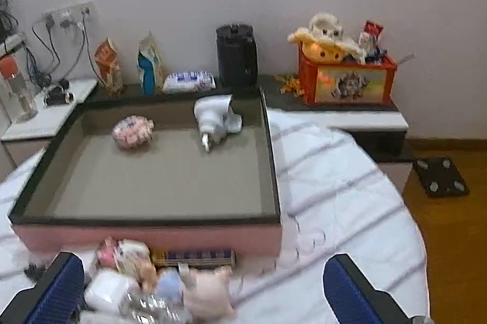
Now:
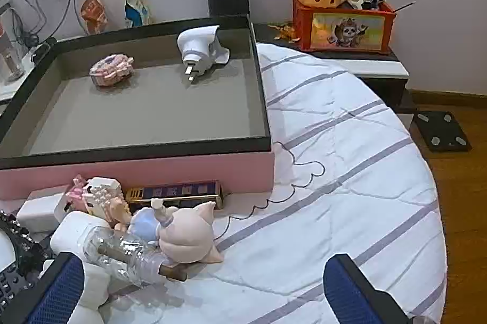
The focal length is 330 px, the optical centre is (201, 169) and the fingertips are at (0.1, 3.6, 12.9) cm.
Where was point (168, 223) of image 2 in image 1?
[191, 284]
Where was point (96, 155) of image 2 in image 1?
[124, 220]
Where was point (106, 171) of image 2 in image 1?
[133, 234]
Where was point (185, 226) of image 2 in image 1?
[205, 286]
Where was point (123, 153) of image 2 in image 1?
[149, 220]
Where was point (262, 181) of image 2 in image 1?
[271, 247]
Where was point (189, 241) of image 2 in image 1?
[208, 299]
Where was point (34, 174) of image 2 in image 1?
[65, 231]
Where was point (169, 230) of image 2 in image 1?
[191, 290]
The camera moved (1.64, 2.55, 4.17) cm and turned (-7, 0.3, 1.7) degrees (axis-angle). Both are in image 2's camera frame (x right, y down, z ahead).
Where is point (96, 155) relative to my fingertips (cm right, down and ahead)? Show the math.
In image 1: (124, 220)
Lens distortion: too large to triangulate
Depth ≈ 25.2 cm
Right of the camera ≈ -8.3 cm
Down from the camera ≈ -1.1 cm
From the fingertips = (right, down, depth) - fingertips = (-8.3, -1.1, 25.2) - (0.1, 3.6, 12.9) = (-8.4, -4.7, 12.3) cm
Between the fingers? no
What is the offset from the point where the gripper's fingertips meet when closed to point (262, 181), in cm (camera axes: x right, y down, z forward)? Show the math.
In image 1: (271, 247)
Lens distortion: too large to triangulate
Depth ≈ 26.3 cm
Right of the camera = (x - centre x) · depth / focal length = (262 - 201) · 26.3 / 330 = 4.9 cm
Down from the camera = (y - centre y) · depth / focal length = (181 - 169) · 26.3 / 330 = 1.0 cm
From the fingertips = (right, down, depth) - fingertips = (4.9, 1.0, 26.3) - (0.1, 3.6, 12.9) = (4.8, -2.6, 13.4) cm
Between the fingers? no
